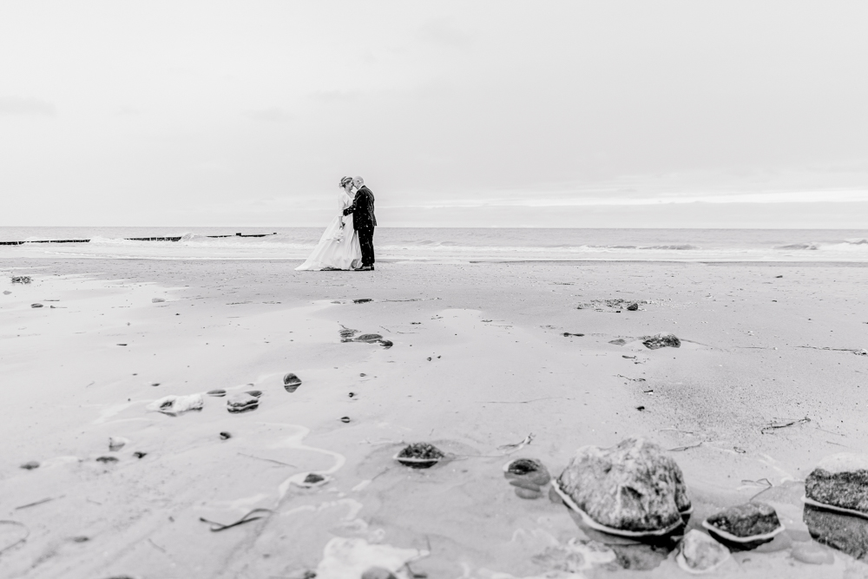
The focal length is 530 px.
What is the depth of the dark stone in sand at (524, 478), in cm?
208.2
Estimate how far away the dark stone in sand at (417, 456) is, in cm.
221.3
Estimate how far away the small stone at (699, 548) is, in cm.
158.0
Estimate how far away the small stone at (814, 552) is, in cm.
161.0
